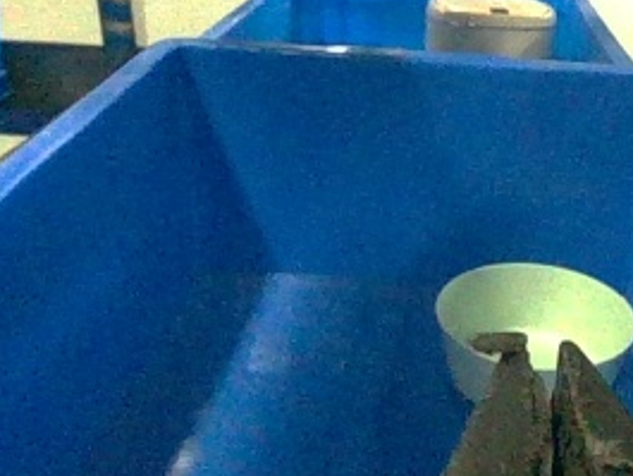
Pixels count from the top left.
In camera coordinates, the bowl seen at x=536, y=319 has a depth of 610 mm.
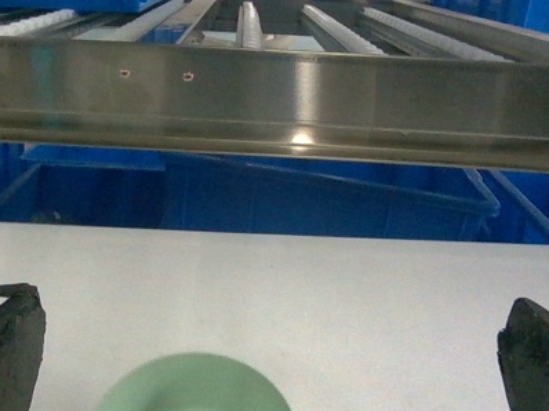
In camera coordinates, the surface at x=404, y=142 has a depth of 537 mm.
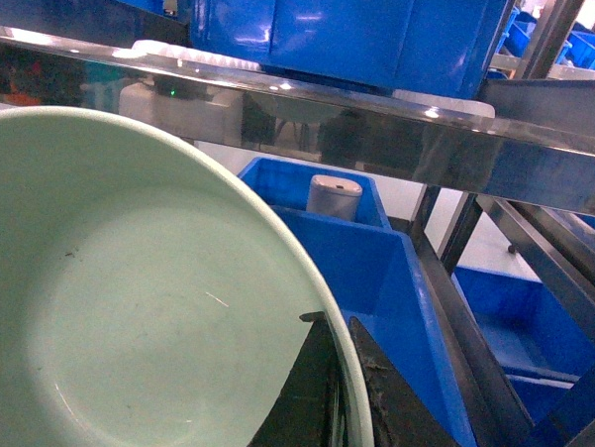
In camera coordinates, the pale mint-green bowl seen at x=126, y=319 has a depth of 117 mm.
